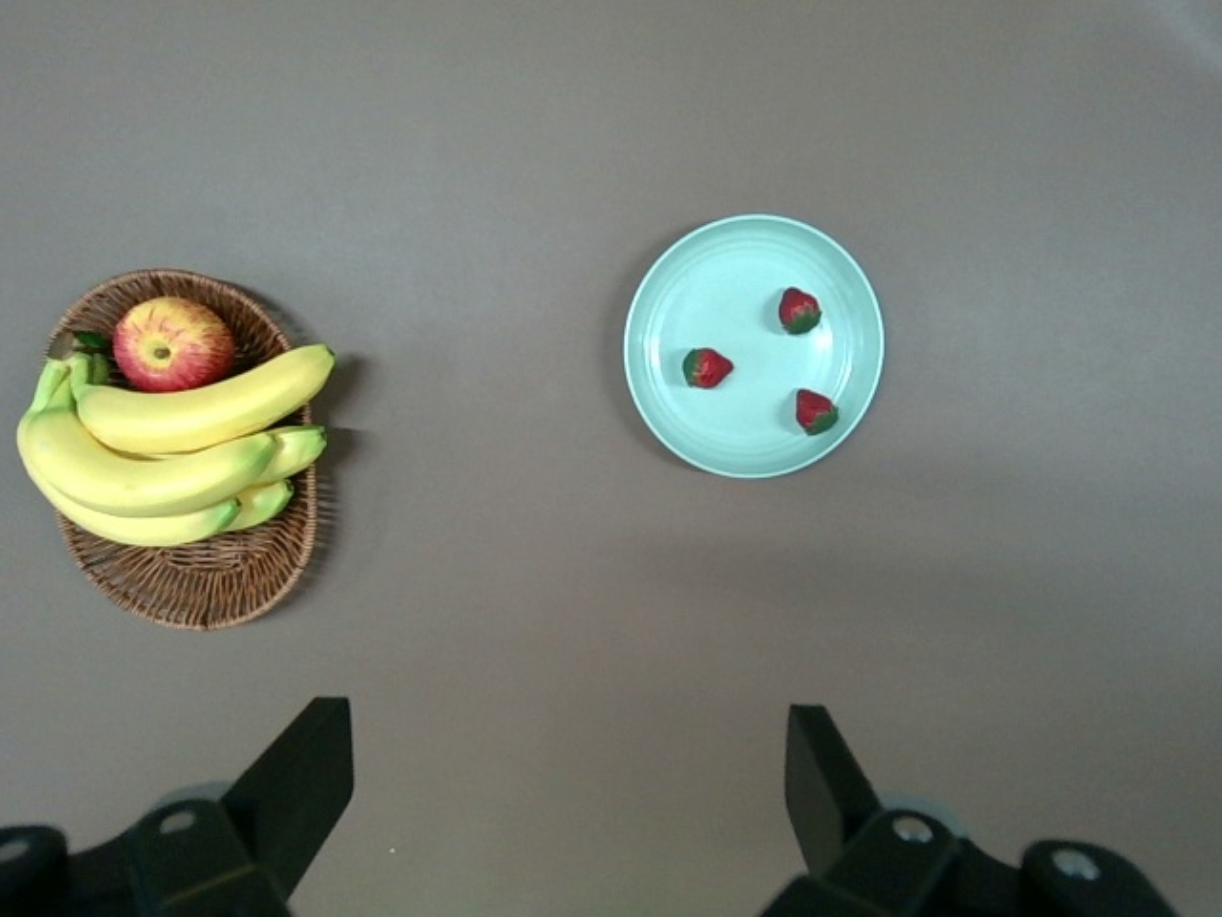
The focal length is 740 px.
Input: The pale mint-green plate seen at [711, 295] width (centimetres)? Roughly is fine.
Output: I'd estimate 20 cm.
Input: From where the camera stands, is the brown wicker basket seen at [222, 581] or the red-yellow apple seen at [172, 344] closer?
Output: The red-yellow apple sits closer.
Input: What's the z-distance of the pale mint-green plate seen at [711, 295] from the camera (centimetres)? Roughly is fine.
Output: That's 57 cm.
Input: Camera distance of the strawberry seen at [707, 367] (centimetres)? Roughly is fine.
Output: The camera is 56 cm from the strawberry seen at [707, 367].
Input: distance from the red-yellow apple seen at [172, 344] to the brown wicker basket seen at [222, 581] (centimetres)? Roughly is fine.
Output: I get 20 cm.
